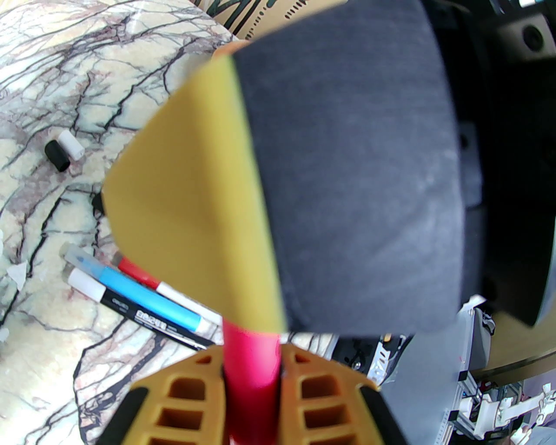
distance camera the spot at pixel (222, 12)
(a) 12 inches
(b) 20 inches
(b)
depth check: the pink pen at (249, 343) vs the spot at pixel (217, 283), which is farther
(a) the spot at pixel (217, 283)
(b) the pink pen at (249, 343)
(b)
distance from camera to the spot at pixel (34, 70)?
(a) 5 inches
(b) 29 inches
(c) 16 inches
(d) 9 inches
(d)
Find the distance between the spot at pixel (87, 68) and the camera.
(a) 11 inches
(b) 6 inches
(c) 3 inches
(a)
Depth estimate for the spot at pixel (67, 362), please.
(a) 4 inches
(b) 2 inches
(c) 7 inches
(c)
Which would the camera see as farther away: the spot at pixel (49, 51) or the spot at pixel (179, 340)?
(a) the spot at pixel (179, 340)
(b) the spot at pixel (49, 51)
(b)
If you measured straight from the pink pen at (249, 343) to the spot at pixel (222, 12) with a ruler, what would you get?
(a) 98 inches
(b) 49 inches
(c) 25 inches
(d) 194 inches
(c)
